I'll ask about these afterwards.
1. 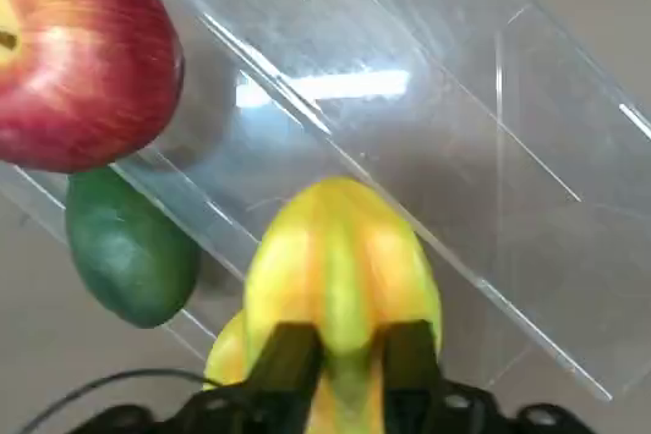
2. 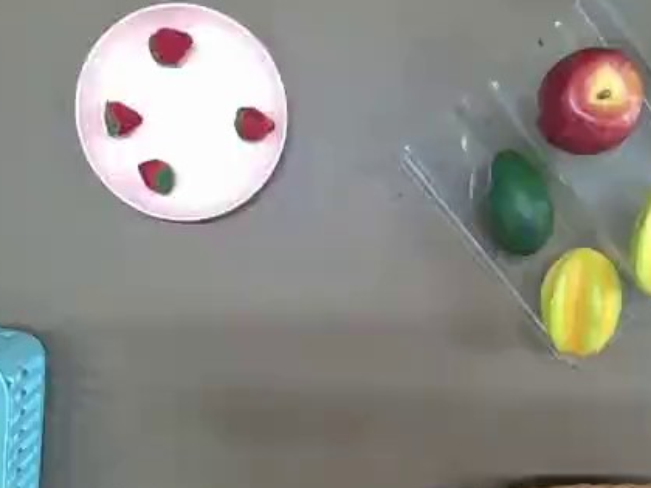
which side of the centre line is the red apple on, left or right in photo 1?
left
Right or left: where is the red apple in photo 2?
right
